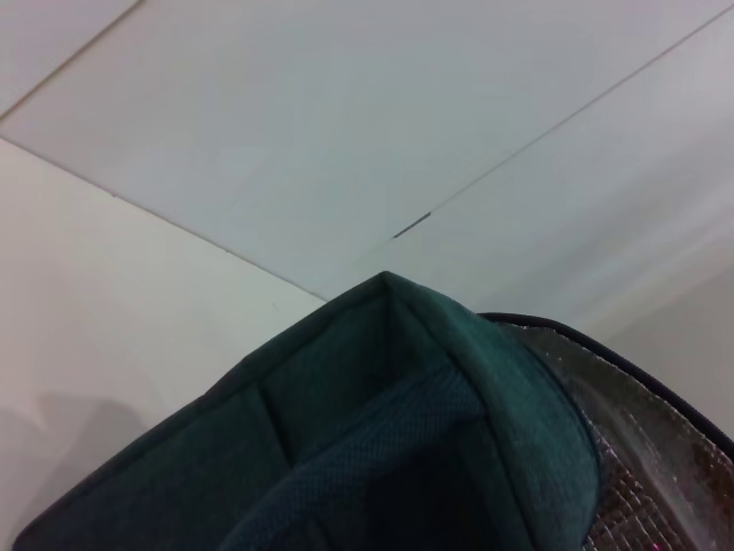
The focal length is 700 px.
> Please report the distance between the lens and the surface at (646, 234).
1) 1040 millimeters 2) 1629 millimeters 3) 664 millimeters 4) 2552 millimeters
1
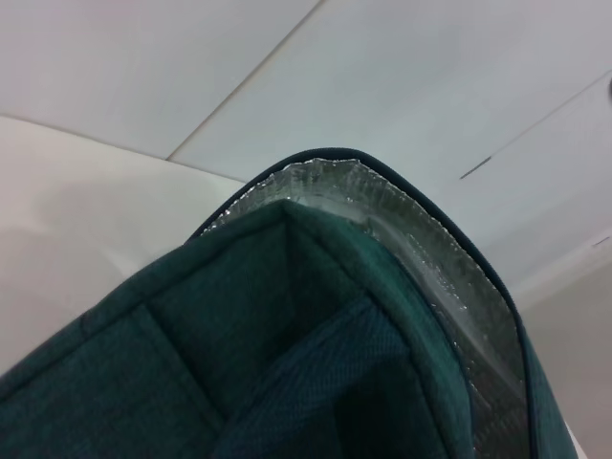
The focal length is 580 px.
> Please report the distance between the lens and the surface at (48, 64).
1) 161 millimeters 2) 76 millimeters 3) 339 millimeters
3
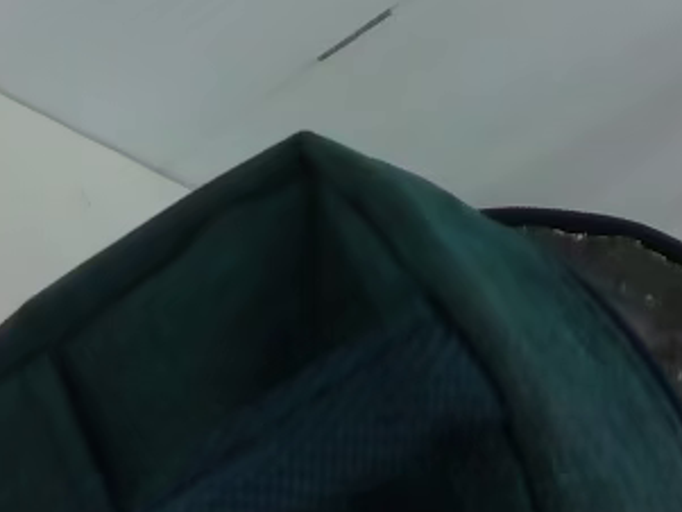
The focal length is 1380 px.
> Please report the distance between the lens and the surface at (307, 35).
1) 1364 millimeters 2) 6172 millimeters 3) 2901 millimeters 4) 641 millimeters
4
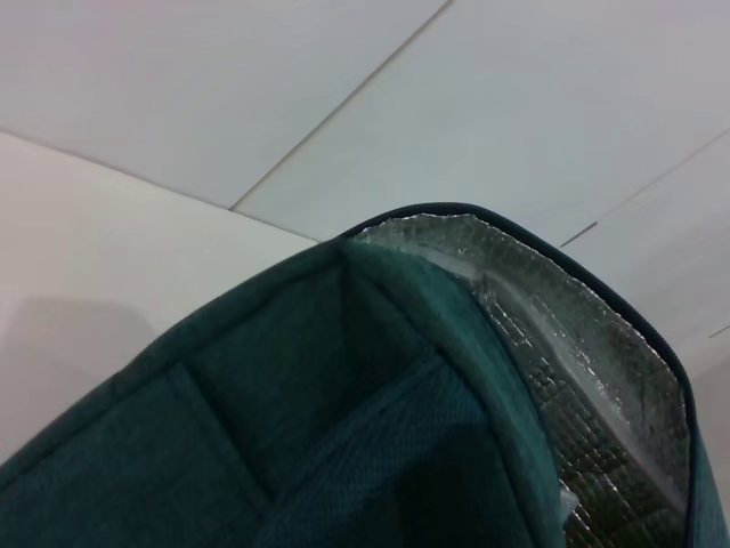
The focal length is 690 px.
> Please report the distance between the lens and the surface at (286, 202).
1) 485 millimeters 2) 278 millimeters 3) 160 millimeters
1
